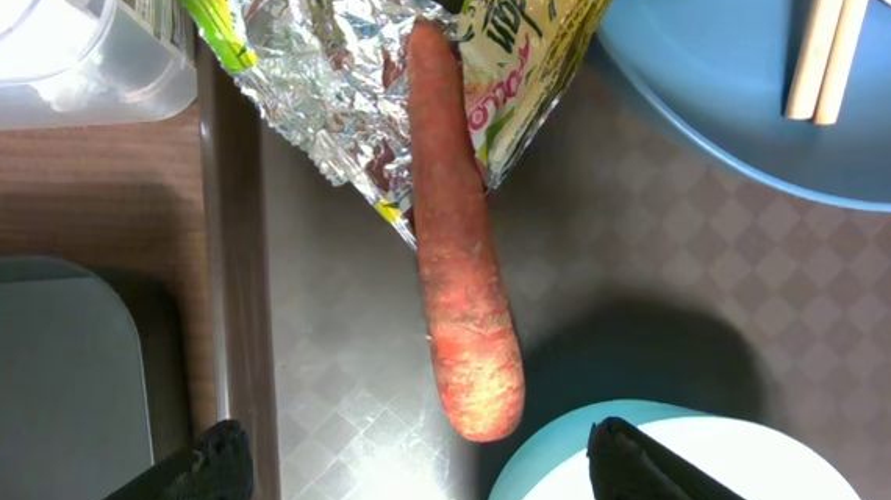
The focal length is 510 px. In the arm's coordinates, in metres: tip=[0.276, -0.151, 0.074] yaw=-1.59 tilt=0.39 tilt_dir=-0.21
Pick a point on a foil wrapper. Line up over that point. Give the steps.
Foil wrapper: pixel (329, 92)
Where the gripper would land: (396, 347)
Offset right in the picture ≈ -0.022 m
Offset up in the picture ≈ 0.083 m
Picture right, in the arm's axes = (cos(yaw), sin(yaw)) = (cos(-1.59), sin(-1.59)) = (-0.019, -1.000)
Picture up, in the arm's axes = (-sin(yaw), cos(yaw)) = (1.000, -0.019)
Move = offset right * picture right + offset up * picture up = -0.022 * (-0.019, -1.000) + 0.083 * (1.000, -0.019) = (0.083, 0.020) m
Target = tip + move = (0.276, -0.151) + (0.083, 0.020) = (0.359, -0.131) m
Length of the move = sqrt(0.083^2 + 0.020^2) = 0.085 m
Lined up before moving (within 0.02 m)? 0.085 >= 0.02, so no
